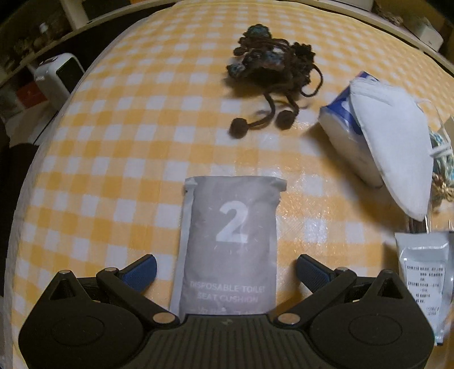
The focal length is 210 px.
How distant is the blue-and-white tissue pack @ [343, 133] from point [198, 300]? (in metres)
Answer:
Roughly 0.171 m.
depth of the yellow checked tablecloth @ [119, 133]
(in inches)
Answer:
Roughly 7.3 in.
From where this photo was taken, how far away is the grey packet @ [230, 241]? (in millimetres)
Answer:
Roughly 133 mm.
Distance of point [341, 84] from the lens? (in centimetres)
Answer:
Roughly 21.0 cm.
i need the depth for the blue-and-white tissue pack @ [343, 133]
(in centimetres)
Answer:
Roughly 15.2 cm.
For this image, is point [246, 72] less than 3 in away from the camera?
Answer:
No.
